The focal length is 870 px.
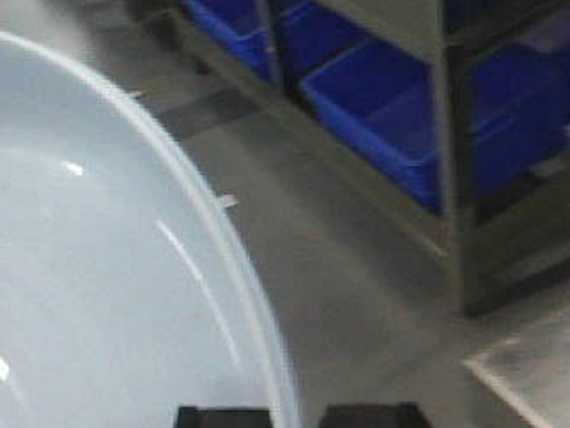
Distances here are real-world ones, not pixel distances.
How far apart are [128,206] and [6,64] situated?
3.2 centimetres

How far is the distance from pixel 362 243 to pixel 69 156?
5.557 feet

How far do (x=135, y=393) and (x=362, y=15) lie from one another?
1.37 metres

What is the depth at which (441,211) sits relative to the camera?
1545 mm

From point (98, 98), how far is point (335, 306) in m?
1.58

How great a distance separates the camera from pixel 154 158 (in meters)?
0.14

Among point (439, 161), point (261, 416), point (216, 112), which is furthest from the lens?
point (216, 112)

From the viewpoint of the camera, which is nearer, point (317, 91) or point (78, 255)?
point (78, 255)

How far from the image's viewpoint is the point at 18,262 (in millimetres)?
161

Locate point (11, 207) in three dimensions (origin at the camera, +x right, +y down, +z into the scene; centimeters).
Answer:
(-5.0, -0.1, 16.2)

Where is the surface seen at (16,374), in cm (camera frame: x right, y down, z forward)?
(-4.8, 2.9, 15.8)

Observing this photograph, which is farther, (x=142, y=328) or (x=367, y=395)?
(x=367, y=395)

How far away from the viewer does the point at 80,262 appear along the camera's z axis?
15.6cm

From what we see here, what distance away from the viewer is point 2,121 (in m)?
0.16

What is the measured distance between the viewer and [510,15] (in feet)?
4.33

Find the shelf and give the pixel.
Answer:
[434,103]

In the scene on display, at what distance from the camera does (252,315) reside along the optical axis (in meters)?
0.12

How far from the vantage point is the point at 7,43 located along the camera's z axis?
0.15m
